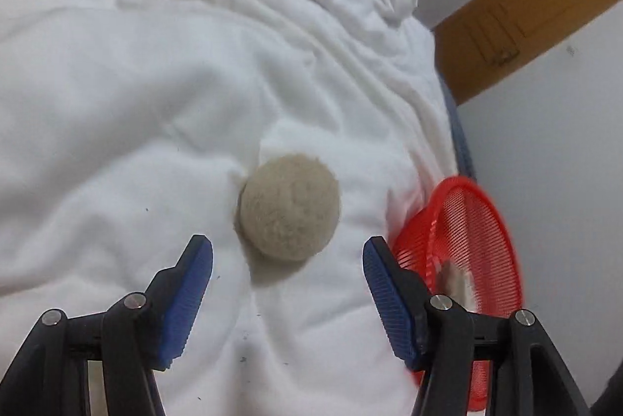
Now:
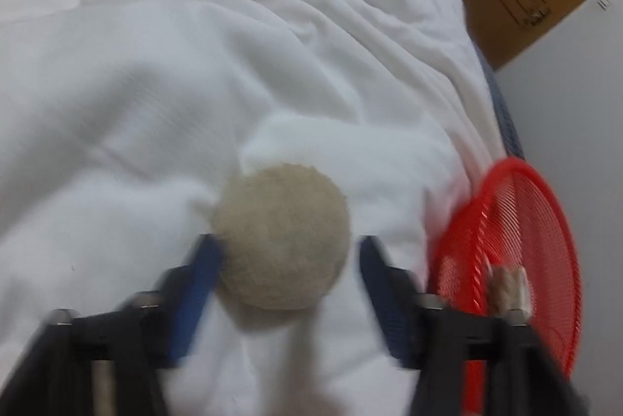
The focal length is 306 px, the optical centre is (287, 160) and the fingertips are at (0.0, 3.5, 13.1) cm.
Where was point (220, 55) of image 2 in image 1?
[252, 68]
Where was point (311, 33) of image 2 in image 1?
[311, 60]
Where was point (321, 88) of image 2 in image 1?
[316, 104]
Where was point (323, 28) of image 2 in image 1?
[320, 57]
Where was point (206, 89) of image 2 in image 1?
[245, 92]
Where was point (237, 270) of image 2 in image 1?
[268, 224]
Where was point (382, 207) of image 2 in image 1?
[357, 197]
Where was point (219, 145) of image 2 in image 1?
[249, 135]
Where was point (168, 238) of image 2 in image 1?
[215, 197]
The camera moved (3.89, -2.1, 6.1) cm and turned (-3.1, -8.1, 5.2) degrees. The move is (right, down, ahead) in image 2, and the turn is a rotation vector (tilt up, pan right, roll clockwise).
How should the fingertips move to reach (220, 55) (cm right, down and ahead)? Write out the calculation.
Match in image 1: (252, 68)
Lens distortion: small
Corrected for the turn = (252, 68) rotated by (3.1, 8.1, -5.2) degrees = (286, 52)
Shift in x = 286 - 220 = 66 px
Pixels from centre = 286 - 287 = -1 px
Depth = (focal length · move right - pixels from centre · move ahead) / shift = (306 · 3.89 - (-1) · 6.1) / 66 = (1190.34 - (-6.1)) / 66 = 1196.44 / 66 = 18.1 cm
Right of the camera ≈ -4.3 cm
Down from the camera ≈ -6.7 cm
Offset = (right, down, depth) - fingertips = (-4.3, -6.7, 18.1) - (0.0, 3.5, 13.1) = (-4.3, -10.2, 5.0) cm
Would closing now pinch that exact spot? no
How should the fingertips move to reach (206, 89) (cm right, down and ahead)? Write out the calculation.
Match in image 1: (245, 92)
Lens distortion: small
Corrected for the turn = (245, 92) rotated by (3.1, 8.1, -5.2) degrees = (281, 77)
Shift in x = 281 - 206 = 75 px
Pixels from centre = 281 - 287 = -6 px
Depth = (focal length · move right - pixels from centre · move ahead) / shift = (306 · 3.89 - (-6) · 6.1) / 75 = (1190.34 - (-36.6)) / 75 = 1226.94 / 75 = 16.4 cm
Right of the camera ≈ -4.6 cm
Down from the camera ≈ -4.0 cm
Offset = (right, down, depth) - fingertips = (-4.6, -4.0, 16.4) - (0.0, 3.5, 13.1) = (-4.6, -7.5, 3.3) cm
Would closing now pinch that exact spot? no
